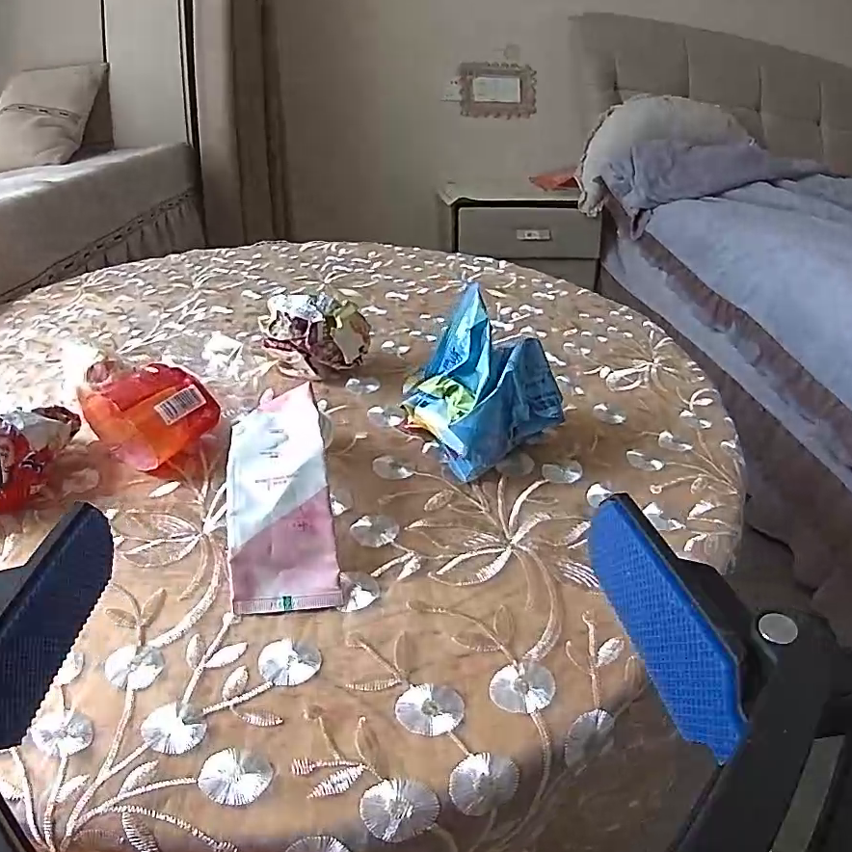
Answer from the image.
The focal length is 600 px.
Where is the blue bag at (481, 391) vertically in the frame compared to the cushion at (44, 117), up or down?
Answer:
Down
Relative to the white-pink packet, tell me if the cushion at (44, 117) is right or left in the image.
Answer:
Left
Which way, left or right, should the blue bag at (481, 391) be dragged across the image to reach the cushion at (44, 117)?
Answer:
Left
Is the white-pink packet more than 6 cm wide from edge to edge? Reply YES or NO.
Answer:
NO
